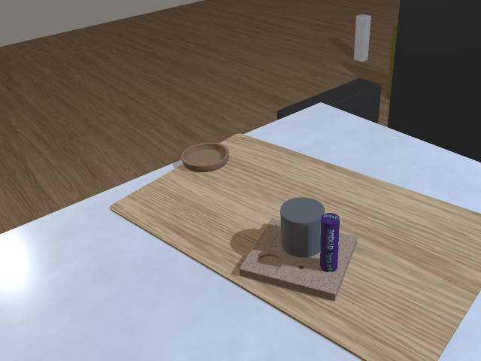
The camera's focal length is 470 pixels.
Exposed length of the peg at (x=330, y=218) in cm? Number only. 5.7
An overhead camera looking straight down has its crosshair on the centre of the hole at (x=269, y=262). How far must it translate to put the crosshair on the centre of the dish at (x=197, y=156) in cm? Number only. 23.8
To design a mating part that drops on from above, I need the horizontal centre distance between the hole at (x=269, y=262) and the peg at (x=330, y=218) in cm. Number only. 5.7
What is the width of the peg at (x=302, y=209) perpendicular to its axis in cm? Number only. 4.3
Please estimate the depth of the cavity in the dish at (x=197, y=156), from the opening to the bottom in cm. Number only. 0.9
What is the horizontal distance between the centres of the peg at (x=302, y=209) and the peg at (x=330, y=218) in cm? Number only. 4.2
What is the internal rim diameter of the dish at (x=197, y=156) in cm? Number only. 6.0
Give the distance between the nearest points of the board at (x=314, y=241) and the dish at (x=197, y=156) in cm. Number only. 14.1
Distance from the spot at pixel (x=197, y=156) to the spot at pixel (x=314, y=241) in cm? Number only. 26.8
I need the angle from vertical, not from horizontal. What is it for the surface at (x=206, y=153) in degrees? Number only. 88
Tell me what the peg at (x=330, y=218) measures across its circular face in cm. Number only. 1.7
